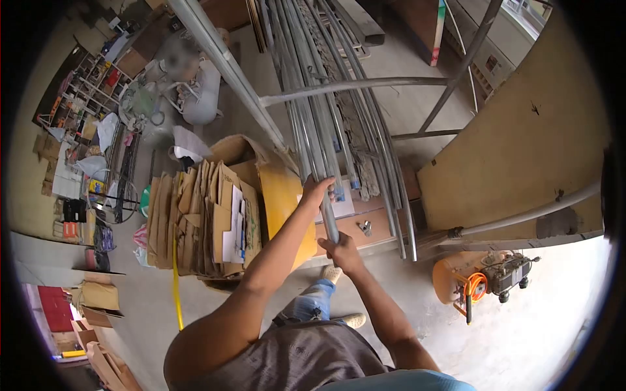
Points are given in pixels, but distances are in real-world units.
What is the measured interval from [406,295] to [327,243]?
1167mm

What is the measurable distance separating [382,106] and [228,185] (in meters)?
1.316

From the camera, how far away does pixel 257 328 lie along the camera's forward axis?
26.2 centimetres

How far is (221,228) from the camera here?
0.499 meters

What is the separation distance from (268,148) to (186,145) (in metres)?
0.397

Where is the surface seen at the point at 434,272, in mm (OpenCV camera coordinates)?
(821, 526, 1085)

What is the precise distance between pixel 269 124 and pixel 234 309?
509 millimetres

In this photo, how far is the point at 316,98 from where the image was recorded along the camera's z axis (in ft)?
2.607

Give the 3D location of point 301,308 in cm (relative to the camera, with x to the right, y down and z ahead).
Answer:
(-3.8, 39.1, 60.6)

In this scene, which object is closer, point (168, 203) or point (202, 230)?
point (202, 230)

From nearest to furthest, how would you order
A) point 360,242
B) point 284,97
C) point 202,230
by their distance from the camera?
point 284,97, point 202,230, point 360,242

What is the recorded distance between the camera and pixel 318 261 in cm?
126.1

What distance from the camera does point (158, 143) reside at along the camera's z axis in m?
1.425

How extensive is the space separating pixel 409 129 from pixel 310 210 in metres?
1.469

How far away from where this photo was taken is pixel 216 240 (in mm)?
462

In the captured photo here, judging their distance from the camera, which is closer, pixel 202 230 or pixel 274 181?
pixel 202 230

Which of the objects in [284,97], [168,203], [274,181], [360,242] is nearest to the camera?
[284,97]

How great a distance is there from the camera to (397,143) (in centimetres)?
123.3

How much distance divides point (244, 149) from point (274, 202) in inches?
12.15

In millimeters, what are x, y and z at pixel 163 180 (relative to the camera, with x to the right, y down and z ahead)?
(-569, -52, 608)

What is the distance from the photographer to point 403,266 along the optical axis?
48.40 inches

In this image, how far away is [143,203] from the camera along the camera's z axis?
3.818 feet
